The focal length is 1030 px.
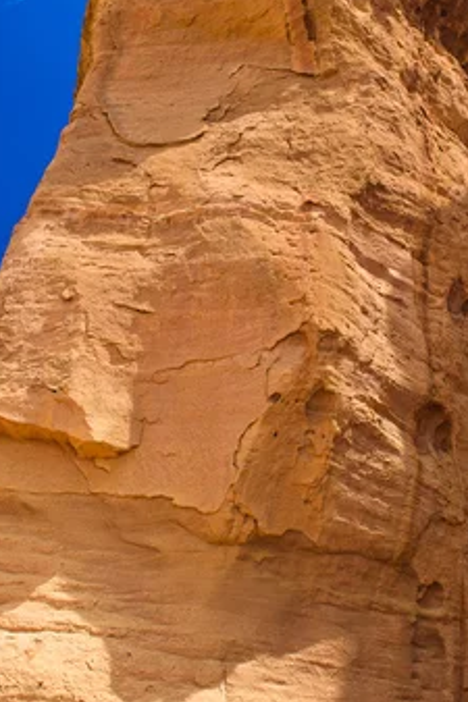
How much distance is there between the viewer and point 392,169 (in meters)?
7.19

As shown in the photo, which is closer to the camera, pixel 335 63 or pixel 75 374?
pixel 75 374

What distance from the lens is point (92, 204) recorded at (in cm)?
677

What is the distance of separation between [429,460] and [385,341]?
77 cm

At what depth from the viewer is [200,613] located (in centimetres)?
552

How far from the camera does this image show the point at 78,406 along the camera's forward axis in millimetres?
5908

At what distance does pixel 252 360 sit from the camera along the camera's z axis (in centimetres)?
605

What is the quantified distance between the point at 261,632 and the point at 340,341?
5.69 ft

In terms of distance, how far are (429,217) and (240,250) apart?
1633mm

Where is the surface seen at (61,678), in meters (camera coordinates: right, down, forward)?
(-0.85, 1.61, 5.20)

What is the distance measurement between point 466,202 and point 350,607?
3378 millimetres

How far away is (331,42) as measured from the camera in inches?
293

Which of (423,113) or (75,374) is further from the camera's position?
(423,113)

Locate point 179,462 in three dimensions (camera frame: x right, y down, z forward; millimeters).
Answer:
(-306, 625, 5867)

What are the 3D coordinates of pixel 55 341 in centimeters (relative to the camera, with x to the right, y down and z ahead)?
(-106, -6, 611)

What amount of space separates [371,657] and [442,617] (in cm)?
59

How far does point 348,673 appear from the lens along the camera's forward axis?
5.56 metres

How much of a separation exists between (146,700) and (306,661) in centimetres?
87

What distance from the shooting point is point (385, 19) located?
7997mm

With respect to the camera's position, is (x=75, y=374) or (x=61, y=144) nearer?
(x=75, y=374)

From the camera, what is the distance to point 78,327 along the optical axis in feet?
20.1
